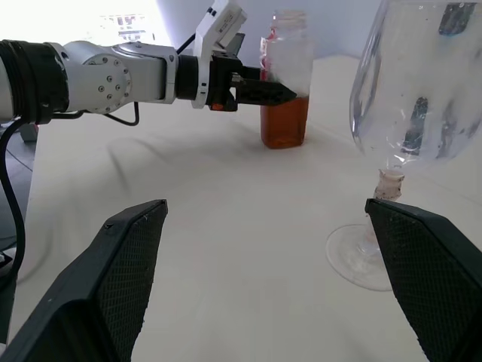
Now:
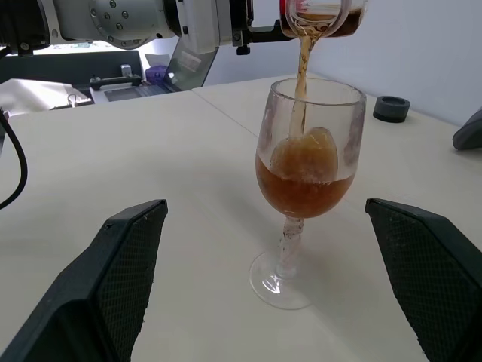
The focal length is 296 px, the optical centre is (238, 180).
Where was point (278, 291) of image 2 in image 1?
[363, 270]
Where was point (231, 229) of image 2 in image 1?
[294, 206]
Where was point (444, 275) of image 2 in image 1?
on the gripper
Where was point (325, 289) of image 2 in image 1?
hidden
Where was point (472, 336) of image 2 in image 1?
on the gripper
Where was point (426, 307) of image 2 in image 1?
on the gripper
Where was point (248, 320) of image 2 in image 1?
[335, 303]
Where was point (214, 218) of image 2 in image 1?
[272, 195]
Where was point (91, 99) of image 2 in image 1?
hidden
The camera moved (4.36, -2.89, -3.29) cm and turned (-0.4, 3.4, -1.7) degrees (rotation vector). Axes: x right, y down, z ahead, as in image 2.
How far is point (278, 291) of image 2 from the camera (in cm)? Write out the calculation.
Match in image 1: (363, 270)
Lens distortion: small
With the camera's turn undone = (363, 270) rotated by (0.4, -3.4, 1.7) degrees = (340, 269)
Parallax in x = 340 - 278 = 62 px
Pixels from centre = 340 - 238 = 102 px
Depth = (focal length × move right - pixels from centre × move ahead) / parallax = (296 × 4.36 - 102 × (-3.29)) / 62 = (1290.56 - (-335.58)) / 62 = 1626.14 / 62 = 26.2 cm
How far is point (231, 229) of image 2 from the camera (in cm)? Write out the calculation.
Match in image 1: (294, 206)
Lens distortion: small
With the camera's turn undone = (294, 206) rotated by (0.4, -3.4, 1.7) degrees = (275, 205)
Parallax in x = 275 - 231 = 44 px
Pixels from centre = 275 - 238 = 37 px
Depth = (focal length × move right - pixels from centre × move ahead) / parallax = (296 × 4.36 - 37 × (-3.29)) / 44 = (1290.56 - (-121.73)) / 44 = 1412.29 / 44 = 32.1 cm
